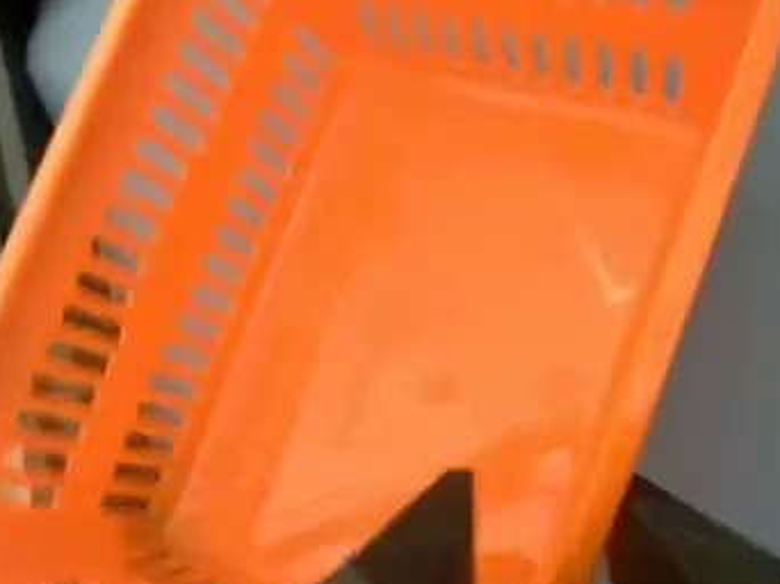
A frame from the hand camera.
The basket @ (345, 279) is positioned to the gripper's left.
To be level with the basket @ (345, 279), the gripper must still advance 0.06 metres.
